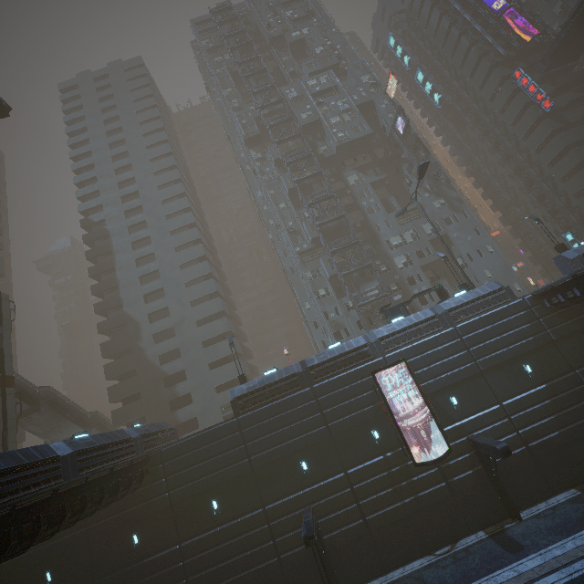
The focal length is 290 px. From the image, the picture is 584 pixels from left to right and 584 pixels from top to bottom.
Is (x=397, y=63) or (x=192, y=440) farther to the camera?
(x=397, y=63)

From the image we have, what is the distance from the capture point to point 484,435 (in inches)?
789

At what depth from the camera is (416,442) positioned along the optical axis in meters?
20.3

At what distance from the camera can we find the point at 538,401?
67.2ft

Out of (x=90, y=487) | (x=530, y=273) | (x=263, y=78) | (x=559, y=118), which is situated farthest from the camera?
(x=530, y=273)

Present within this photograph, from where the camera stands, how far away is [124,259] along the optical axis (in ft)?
141

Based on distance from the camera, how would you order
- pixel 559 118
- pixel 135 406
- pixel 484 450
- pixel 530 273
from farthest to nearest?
pixel 530 273 → pixel 559 118 → pixel 135 406 → pixel 484 450

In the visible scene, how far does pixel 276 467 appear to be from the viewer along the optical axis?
20.5 meters

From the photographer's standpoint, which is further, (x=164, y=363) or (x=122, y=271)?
(x=122, y=271)

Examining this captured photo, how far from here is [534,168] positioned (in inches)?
1818

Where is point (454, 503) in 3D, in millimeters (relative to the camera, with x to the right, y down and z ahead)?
(10668, 13836, 19125)

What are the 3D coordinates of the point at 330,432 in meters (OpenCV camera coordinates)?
(2.77, 10.01, 20.88)

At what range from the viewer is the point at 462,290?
2544 centimetres

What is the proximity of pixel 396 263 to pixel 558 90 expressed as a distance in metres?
38.6

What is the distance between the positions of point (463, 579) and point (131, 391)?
36.3 m

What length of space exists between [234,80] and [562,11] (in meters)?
61.3

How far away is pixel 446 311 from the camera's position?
23.3 meters

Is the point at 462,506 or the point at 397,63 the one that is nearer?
the point at 462,506

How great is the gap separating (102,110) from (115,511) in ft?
209

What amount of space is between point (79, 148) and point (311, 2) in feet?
176

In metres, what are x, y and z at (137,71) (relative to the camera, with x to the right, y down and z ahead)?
(-29.81, -42.47, 56.28)

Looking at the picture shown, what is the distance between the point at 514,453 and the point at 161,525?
79.8 ft

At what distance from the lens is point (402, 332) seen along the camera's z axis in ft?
75.8
